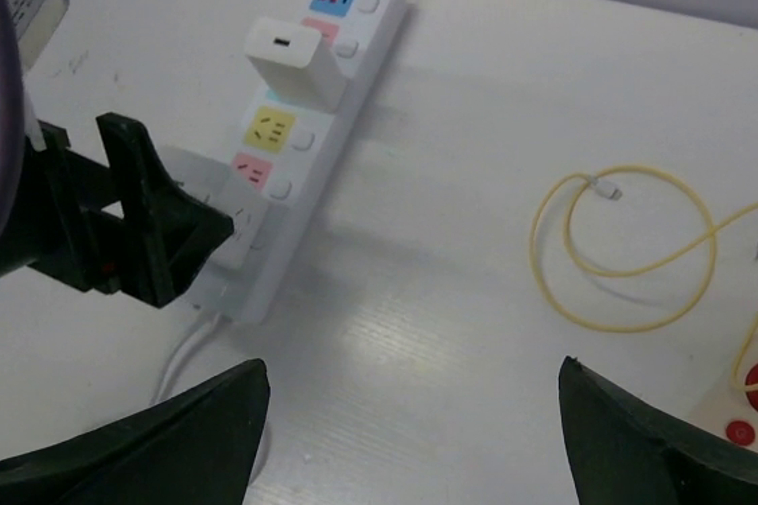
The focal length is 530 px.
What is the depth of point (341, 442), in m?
0.381
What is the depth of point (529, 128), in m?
0.408
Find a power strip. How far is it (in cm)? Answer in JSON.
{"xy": [294, 135], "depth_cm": 40.6}
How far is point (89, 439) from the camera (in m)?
0.090
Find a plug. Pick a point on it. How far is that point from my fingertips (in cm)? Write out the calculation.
Where the fingertips would meet: pixel (410, 374), depth ≈ 14.9 cm
Plug: pixel (291, 55), depth ≈ 35.6 cm
Forward = object depth - fingertip depth = 35.6 - 14.9 = 20.7 cm
Right of the fingertips ≈ -8.8 cm
Down from the fingertips ≈ -18.9 cm
Distance = sqrt(forward^2 + right^2 + down^2) = sqrt(20.7^2 + (-8.8)^2 + (-18.9)^2) = 29.4 cm
